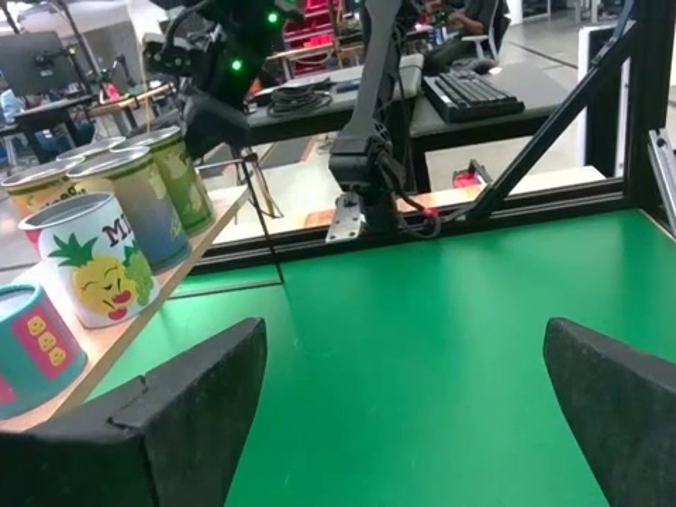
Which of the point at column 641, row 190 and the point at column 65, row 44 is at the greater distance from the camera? the point at column 65, row 44
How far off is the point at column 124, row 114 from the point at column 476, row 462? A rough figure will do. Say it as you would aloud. four thousand three hundred forty-five millimetres
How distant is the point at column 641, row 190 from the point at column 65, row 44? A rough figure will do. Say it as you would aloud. four thousand one hundred eighty-three millimetres
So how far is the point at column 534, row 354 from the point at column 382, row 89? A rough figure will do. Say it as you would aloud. four hundred five millimetres
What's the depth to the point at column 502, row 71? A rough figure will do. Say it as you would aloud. one thousand two hundred thirty millimetres
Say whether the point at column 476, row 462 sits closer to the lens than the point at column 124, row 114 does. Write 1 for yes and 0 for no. 1
